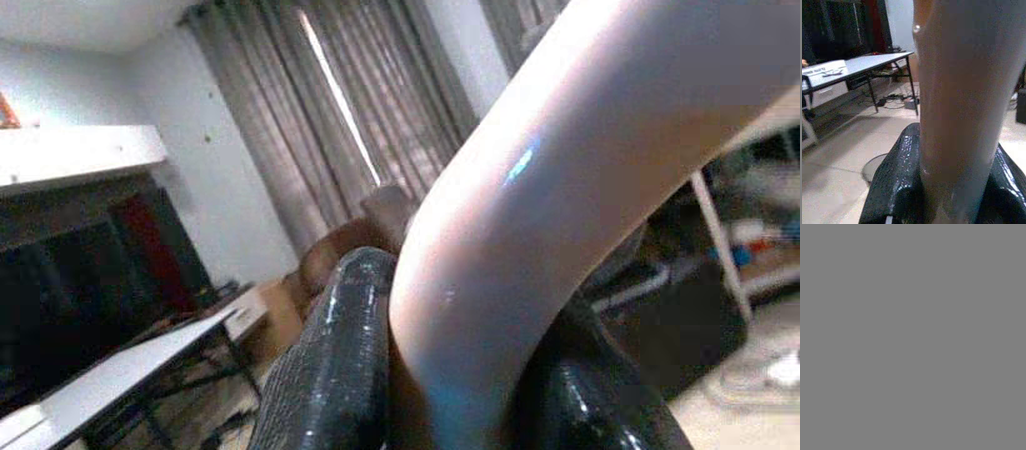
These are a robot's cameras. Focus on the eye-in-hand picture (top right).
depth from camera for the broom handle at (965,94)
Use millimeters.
About 58 millimeters from the camera.
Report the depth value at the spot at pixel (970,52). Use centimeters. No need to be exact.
Estimated at 5 centimeters.
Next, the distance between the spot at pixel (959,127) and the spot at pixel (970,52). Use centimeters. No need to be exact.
roughly 2 centimeters
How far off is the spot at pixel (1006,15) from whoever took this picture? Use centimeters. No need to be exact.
That's 5 centimeters.
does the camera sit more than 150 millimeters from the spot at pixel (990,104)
No.
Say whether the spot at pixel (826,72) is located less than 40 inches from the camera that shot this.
No.
